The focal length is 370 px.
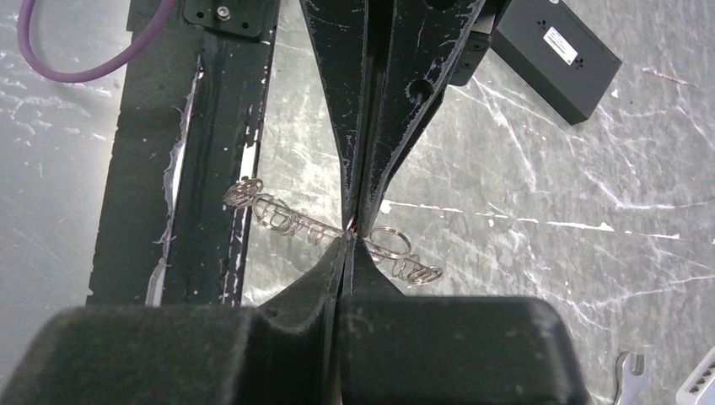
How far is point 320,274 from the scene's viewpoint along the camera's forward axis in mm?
101

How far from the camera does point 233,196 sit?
33.4 centimetres

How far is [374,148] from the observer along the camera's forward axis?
0.135 m

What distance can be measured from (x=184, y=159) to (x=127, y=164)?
4.5cm

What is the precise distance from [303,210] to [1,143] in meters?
0.247

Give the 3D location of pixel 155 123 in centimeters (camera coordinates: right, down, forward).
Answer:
(-18.5, -6.8, 32.1)

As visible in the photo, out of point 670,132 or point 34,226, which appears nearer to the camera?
point 34,226

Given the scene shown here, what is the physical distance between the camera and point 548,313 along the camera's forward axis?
0.112 feet

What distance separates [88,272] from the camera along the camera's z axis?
0.298m

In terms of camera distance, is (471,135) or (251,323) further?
(471,135)

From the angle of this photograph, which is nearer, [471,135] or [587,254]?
[471,135]

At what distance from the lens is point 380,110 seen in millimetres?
125

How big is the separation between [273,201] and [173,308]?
318 mm

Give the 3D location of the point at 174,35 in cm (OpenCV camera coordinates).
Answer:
(-17.4, -15.2, 33.3)

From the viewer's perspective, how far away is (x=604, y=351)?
43.2 cm

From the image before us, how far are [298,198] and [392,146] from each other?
0.765 ft

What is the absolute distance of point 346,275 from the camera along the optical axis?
10.1cm

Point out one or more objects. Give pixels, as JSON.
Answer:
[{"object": "keyring", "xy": [286, 219]}]
